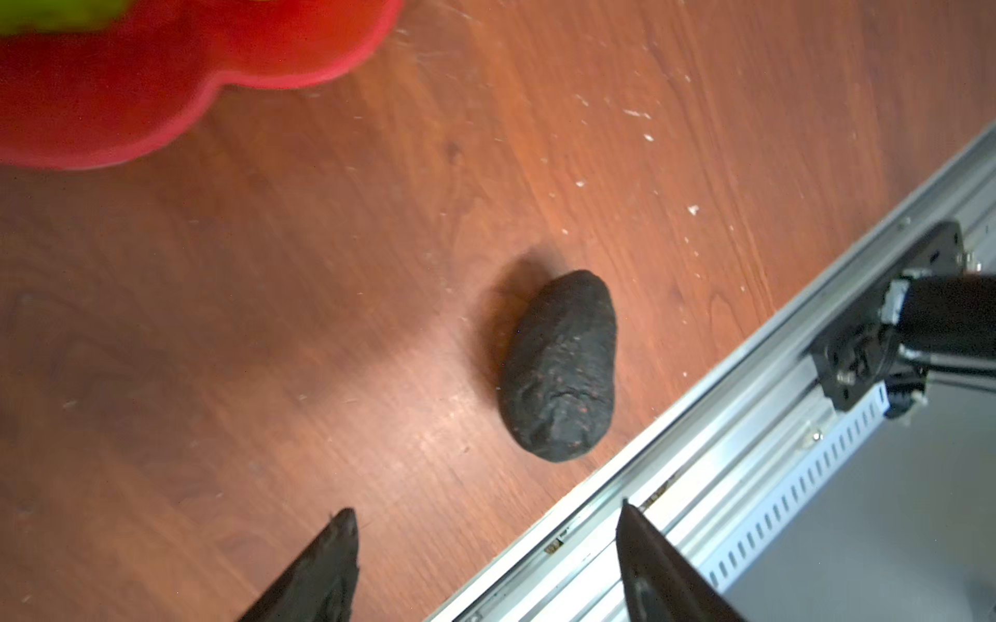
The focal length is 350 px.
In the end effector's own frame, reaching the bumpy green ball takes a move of 152mm left, 123mm up and 104mm forward.
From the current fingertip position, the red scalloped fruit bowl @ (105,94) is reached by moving 132mm left, 99mm up and 82mm forward.
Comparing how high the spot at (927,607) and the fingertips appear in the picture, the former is lower.
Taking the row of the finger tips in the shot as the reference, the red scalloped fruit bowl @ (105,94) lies above it.
